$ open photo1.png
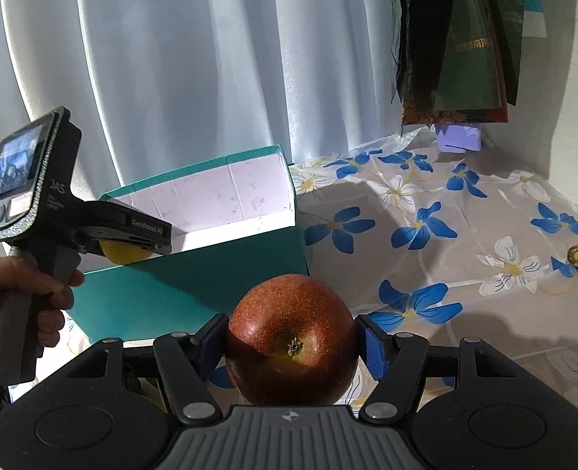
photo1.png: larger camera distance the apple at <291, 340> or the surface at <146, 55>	The surface at <146, 55>
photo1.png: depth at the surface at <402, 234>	381 millimetres
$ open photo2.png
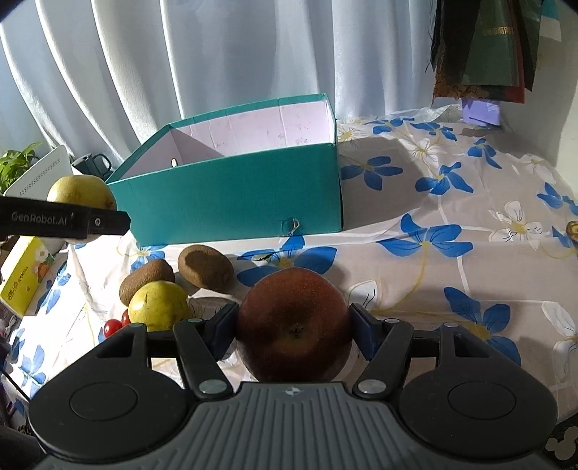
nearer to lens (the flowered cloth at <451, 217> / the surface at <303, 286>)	The surface at <303, 286>
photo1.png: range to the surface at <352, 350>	112 millimetres
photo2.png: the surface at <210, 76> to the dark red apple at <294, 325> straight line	549 millimetres
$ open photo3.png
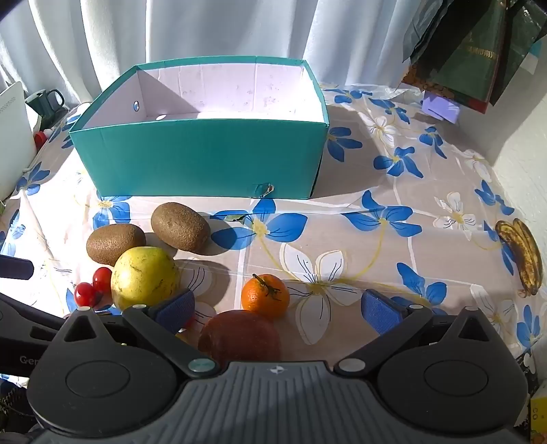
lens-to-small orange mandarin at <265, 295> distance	199 millimetres
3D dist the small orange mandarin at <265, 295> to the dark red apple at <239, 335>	46 millimetres
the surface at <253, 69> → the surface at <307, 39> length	211 millimetres
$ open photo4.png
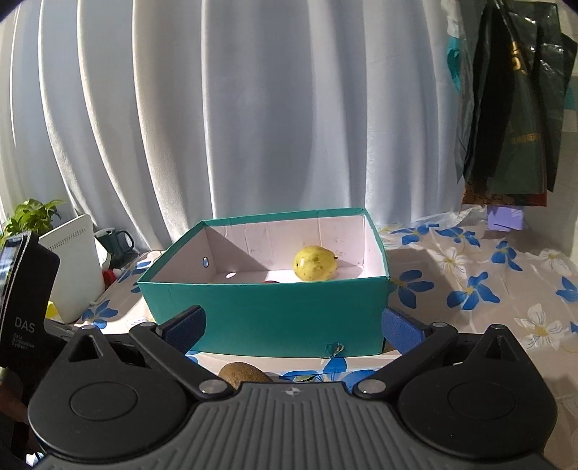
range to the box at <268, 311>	269 millimetres
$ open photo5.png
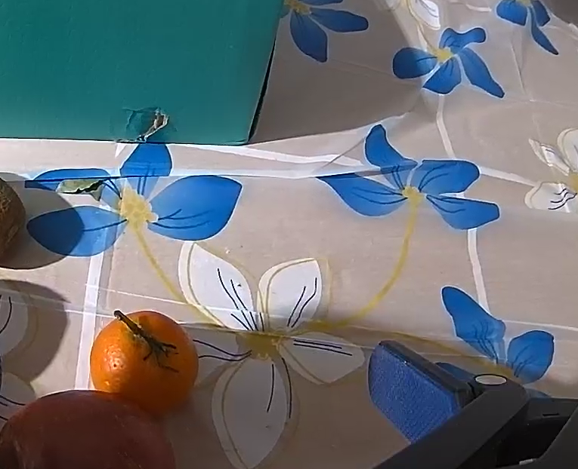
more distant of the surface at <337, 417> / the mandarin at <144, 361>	The surface at <337, 417>
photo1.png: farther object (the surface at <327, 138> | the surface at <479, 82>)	The surface at <327, 138>
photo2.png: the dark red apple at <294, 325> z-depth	109 millimetres
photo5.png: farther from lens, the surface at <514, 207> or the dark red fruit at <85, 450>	The surface at <514, 207>
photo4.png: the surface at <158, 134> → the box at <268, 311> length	456 millimetres
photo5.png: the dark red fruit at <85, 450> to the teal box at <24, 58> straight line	175 millimetres
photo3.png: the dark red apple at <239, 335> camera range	161 millimetres
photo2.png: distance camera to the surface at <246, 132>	430 millimetres
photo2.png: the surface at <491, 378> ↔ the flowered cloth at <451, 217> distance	287 millimetres
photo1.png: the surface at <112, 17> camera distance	354 millimetres
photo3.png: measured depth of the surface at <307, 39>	439 millimetres
